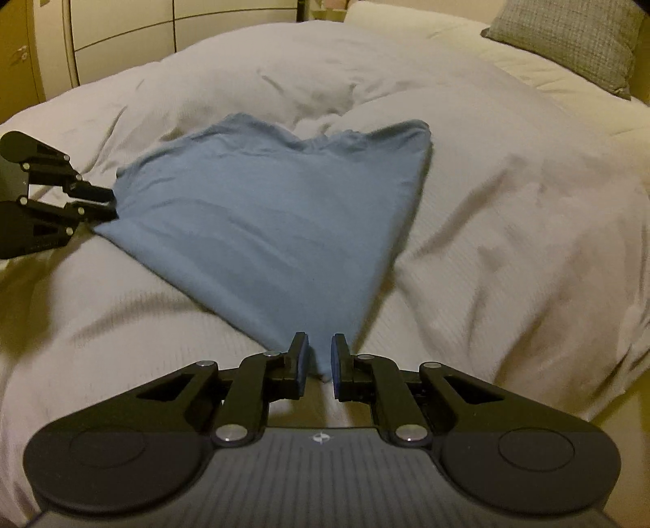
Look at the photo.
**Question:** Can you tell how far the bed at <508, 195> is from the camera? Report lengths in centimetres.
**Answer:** That's 20 centimetres.

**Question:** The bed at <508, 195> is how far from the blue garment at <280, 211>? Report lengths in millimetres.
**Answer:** 179 millimetres or so.

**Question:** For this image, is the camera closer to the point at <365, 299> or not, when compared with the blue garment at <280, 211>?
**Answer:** yes

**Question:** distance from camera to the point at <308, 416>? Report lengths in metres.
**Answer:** The camera is 0.13 metres from the point at <308, 416>.

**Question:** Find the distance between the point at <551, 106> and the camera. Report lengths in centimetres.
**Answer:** 33 centimetres, roughly.

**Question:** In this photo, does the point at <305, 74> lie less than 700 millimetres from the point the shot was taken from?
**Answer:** yes

